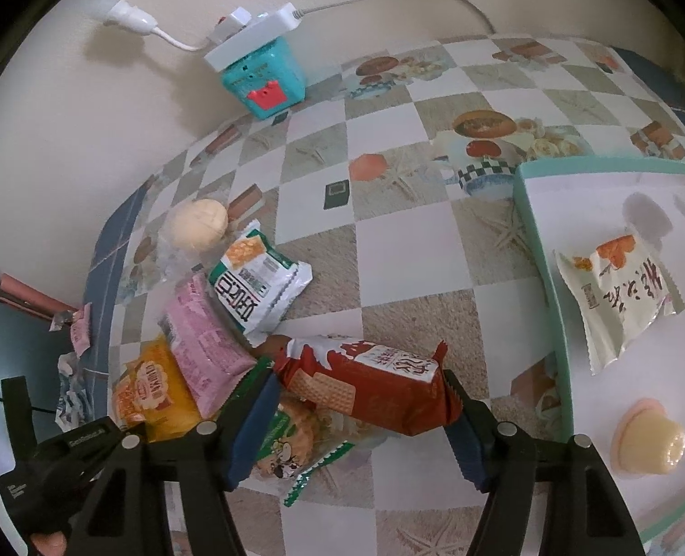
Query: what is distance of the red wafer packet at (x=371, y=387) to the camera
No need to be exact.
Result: around 9cm
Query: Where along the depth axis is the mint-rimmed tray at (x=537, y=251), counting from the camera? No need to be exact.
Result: around 11cm
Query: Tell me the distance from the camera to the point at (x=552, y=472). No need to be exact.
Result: around 5cm
